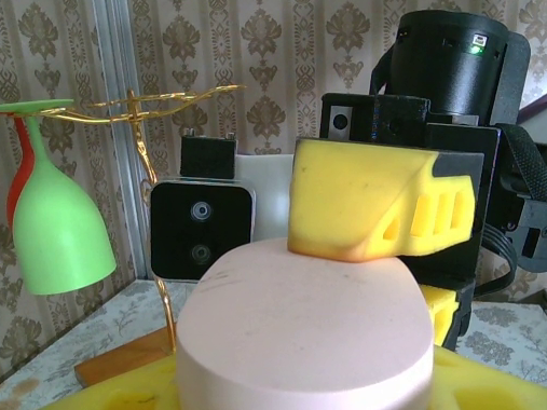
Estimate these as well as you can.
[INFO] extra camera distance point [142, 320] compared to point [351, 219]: 58.3 cm
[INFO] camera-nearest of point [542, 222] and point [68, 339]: point [542, 222]
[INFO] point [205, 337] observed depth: 5.7 cm
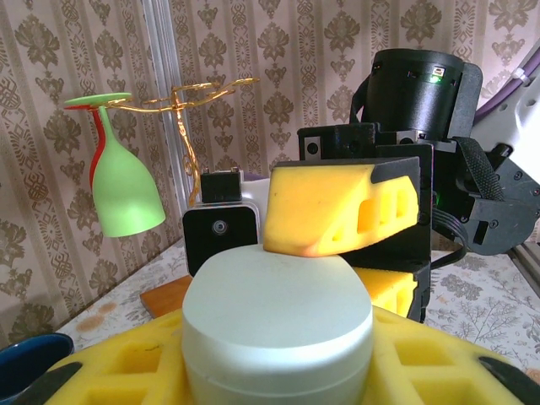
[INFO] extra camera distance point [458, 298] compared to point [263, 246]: 40.7 cm
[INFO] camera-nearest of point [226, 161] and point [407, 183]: point [407, 183]
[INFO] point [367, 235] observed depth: 10.0 cm
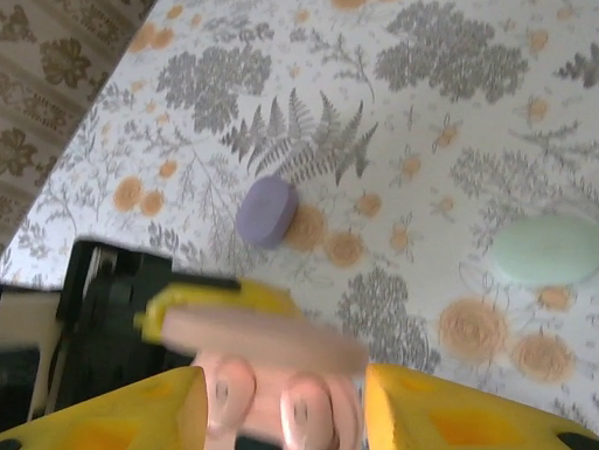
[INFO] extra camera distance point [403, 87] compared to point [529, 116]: 5.1 cm
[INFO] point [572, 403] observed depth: 26.8 cm
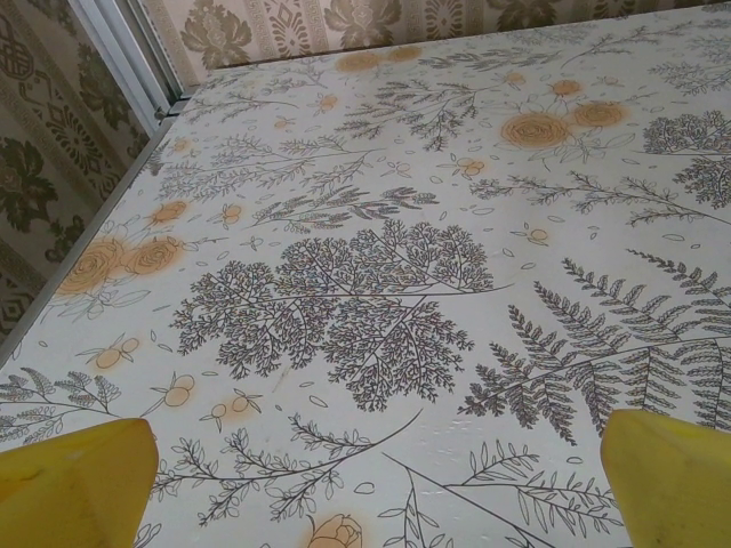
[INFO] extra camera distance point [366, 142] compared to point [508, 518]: 15.8 cm
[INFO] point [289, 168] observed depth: 29.3 cm
